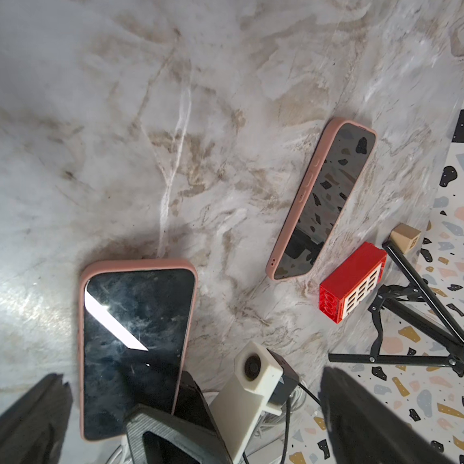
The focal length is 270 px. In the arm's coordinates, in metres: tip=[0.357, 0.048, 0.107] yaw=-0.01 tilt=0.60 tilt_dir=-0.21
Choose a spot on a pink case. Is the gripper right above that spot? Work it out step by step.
Pink case: pixel (139, 265)
Spot straight below the gripper: (105, 243)
Error right in the picture ≈ 0.013 m
Error up in the picture ≈ -0.013 m
Picture right, in the arm's axes = (cos(yaw), sin(yaw)) = (cos(-0.01), sin(-0.01)) = (1.000, -0.010)
Picture up, in the arm's axes = (-sin(yaw), cos(yaw)) = (0.010, 1.000)
Move = error right × picture right + error up × picture up = 0.013 × (1.000, -0.010) + (-0.013) × (0.010, 1.000) = (0.013, -0.013) m
New position = tip + move = (0.357, 0.048) + (0.013, -0.013) = (0.370, 0.035) m
Distance to move = √(0.013² + (-0.013)²) = 0.018 m
Lined up (within 0.02 m)? 0.018 < 0.02, so yes
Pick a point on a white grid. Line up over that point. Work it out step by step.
White grid: pixel (363, 288)
Spot straight below the gripper: (105, 243)
Error right in the picture ≈ 0.319 m
Error up in the picture ≈ -0.179 m
Picture right, in the arm's axes = (cos(yaw), sin(yaw)) = (cos(-0.01), sin(-0.01)) = (1.000, -0.010)
Picture up, in the arm's axes = (-sin(yaw), cos(yaw)) = (0.010, 1.000)
Move = error right × picture right + error up × picture up = 0.319 × (1.000, -0.010) + (-0.179) × (0.010, 1.000) = (0.317, -0.182) m
New position = tip + move = (0.357, 0.048) + (0.317, -0.182) = (0.674, -0.134) m
Distance to move = √(0.317² + (-0.182)²) = 0.366 m
Lined up before the move (within 0.02 m)? 0.366 ≥ 0.02, so no
